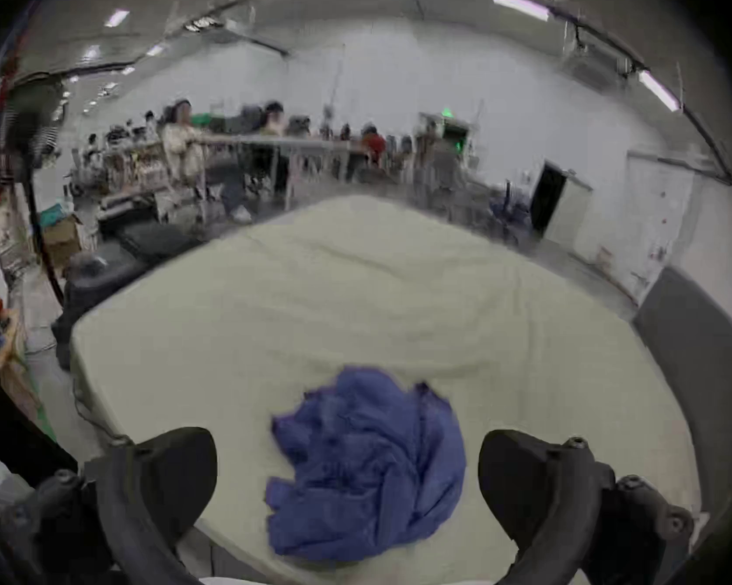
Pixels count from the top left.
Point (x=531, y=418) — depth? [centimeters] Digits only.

33.3

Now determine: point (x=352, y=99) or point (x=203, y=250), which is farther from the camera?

point (x=352, y=99)

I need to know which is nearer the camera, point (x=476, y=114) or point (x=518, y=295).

point (x=518, y=295)

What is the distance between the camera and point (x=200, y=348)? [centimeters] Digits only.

33.0

